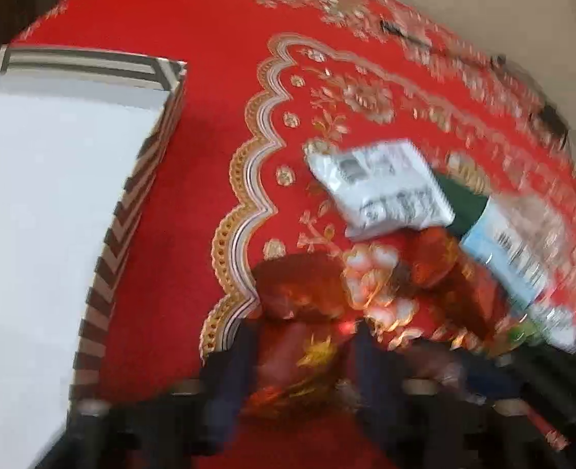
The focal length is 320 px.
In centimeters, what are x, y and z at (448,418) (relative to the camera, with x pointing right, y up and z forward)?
(3.9, -4.5, 6.1)

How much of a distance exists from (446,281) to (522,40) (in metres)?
0.646

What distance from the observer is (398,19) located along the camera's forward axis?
36.1cm

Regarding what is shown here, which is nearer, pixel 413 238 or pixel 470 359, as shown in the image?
pixel 470 359

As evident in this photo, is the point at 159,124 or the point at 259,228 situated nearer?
the point at 159,124

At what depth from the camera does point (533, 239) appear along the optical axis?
0.193m

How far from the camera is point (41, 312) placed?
100 mm

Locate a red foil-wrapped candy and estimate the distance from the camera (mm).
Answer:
(301, 354), 101 mm

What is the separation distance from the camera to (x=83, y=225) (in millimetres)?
121

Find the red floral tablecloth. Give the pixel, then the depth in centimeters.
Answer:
[224, 61], 19.7 centimeters

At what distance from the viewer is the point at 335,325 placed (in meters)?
0.108

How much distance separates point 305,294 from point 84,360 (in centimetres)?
7.8

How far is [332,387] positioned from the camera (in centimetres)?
10.5

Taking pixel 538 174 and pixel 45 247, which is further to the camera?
pixel 538 174

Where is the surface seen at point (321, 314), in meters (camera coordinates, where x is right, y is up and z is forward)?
(0.012, -0.028, 0.107)

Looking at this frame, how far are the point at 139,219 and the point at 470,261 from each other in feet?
0.566

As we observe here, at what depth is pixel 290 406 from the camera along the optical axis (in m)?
0.100

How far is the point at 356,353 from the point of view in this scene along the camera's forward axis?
96mm

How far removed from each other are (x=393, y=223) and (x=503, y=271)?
0.306ft
